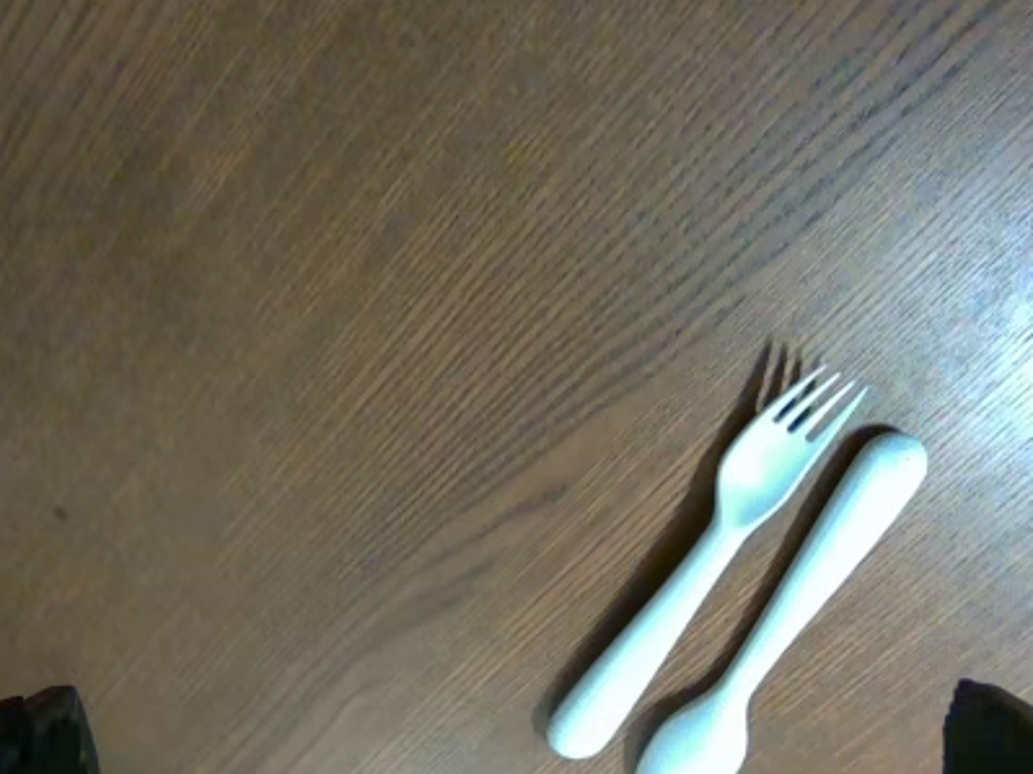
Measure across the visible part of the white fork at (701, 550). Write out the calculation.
Actual size ≈ 15.6 cm
Endpoints: (554, 749), (832, 375)
Size in pixels = sqrt((832 - 554)^2 + (749 - 375)^2) = 466 px
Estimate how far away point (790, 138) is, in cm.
22.7
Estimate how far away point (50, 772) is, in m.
0.09
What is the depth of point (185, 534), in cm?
27.1
